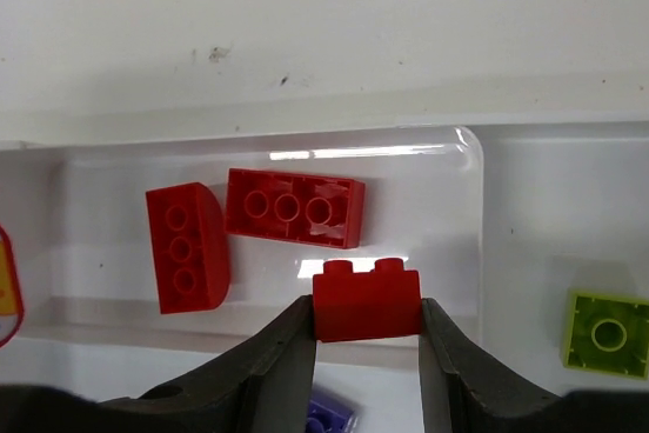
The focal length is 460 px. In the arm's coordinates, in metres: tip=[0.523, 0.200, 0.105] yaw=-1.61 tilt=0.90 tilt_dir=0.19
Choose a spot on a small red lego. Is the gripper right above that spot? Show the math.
Small red lego: pixel (366, 304)
Going straight down, the gripper lands at: (367, 308)
Offset right in the image ≈ 0.003 m
Offset up in the image ≈ 0.003 m
Image right, in the arm's axes = (cos(yaw), sin(yaw)) = (cos(-1.61), sin(-1.61)) = (-0.039, -0.999)
Image up, in the arm's axes = (-sin(yaw), cos(yaw)) = (0.999, -0.039)
Move = offset right * image right + offset up * image up = 0.003 * (-0.039, -0.999) + 0.003 * (0.999, -0.039) = (0.003, -0.003) m
Target = tip + move = (0.523, 0.200) + (0.003, -0.003) = (0.526, 0.197) m
Length of the move = sqrt(0.003^2 + (-0.003)^2) = 0.004 m
Lined up (within 0.02 m)? 0.004 < 0.02, so yes
